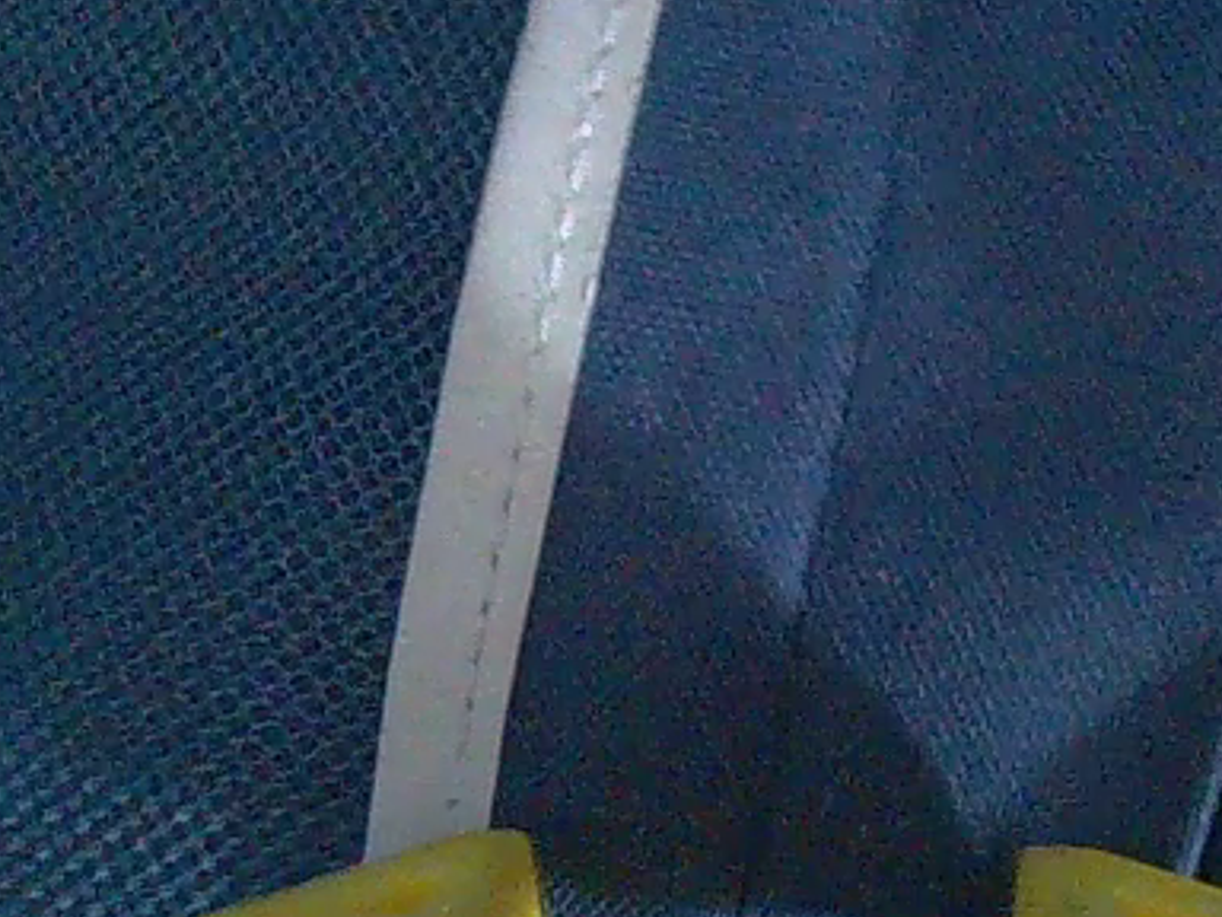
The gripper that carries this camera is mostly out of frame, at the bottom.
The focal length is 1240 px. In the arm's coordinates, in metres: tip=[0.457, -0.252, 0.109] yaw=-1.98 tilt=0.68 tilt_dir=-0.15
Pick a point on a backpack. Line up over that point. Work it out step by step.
Backpack: at (1172, 170)
Where the gripper would land: (777, 905)
Gap right in the image ≈ 0.032 m
Gap up in the image ≈ 0.059 m
Image right, in the arm's axes = (cos(yaw), sin(yaw)) = (cos(-1.98), sin(-1.98)) = (-0.398, -0.917)
Image up, in the arm's axes = (-sin(yaw), cos(yaw)) = (0.917, -0.398)
Move = gap right * image right + gap up * image up = 0.032 * (-0.398, -0.917) + 0.059 * (0.917, -0.398) = (0.041, -0.053) m
New position = tip + move = (0.457, -0.252) + (0.041, -0.053) = (0.498, -0.305) m
Distance to move = sqrt(0.041^2 + (-0.053)^2) = 0.067 m
Lined up already (within 0.02 m)? 0.067 >= 0.02, so no
